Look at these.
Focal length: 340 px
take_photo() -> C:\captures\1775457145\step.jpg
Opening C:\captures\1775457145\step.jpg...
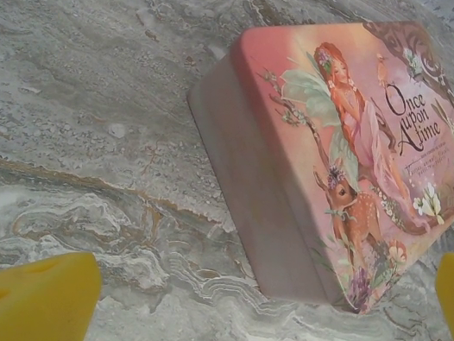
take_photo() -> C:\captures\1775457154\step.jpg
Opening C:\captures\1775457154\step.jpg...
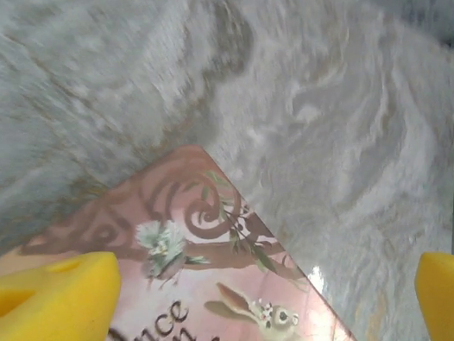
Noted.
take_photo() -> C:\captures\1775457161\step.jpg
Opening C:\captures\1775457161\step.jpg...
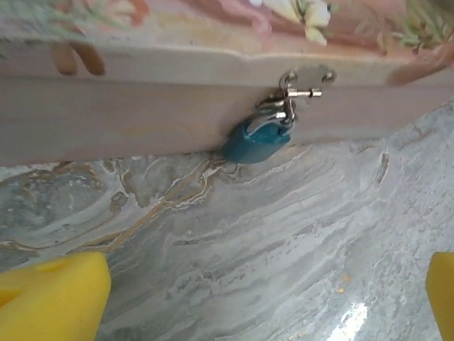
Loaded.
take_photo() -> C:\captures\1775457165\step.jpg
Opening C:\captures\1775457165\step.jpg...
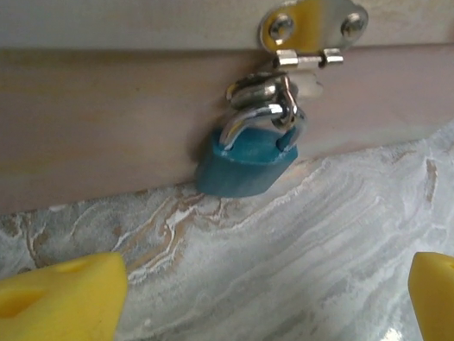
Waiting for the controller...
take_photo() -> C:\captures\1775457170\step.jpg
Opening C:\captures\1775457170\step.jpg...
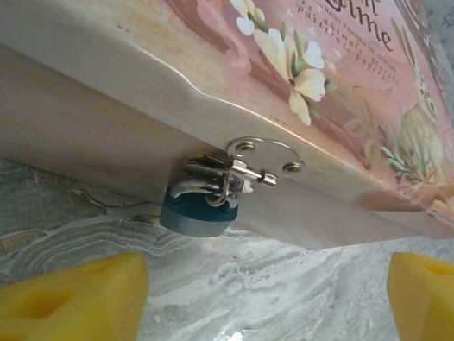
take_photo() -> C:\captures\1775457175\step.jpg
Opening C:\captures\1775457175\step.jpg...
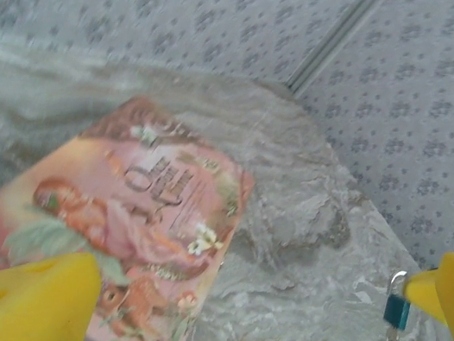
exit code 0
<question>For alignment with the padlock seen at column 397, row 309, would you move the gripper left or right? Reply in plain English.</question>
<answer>The padlock seen at column 397, row 309 is positioned to the gripper's right.</answer>
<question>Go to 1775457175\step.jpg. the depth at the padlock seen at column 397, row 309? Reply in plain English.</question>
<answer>Looking through the camera, the padlock seen at column 397, row 309 is about 29.5cm away.</answer>
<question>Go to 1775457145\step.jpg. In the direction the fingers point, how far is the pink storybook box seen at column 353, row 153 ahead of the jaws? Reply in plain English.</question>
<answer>Projected onto the approach axis, the distance from the fingertips to the pink storybook box seen at column 353, row 153 comes to 13.0cm.</answer>
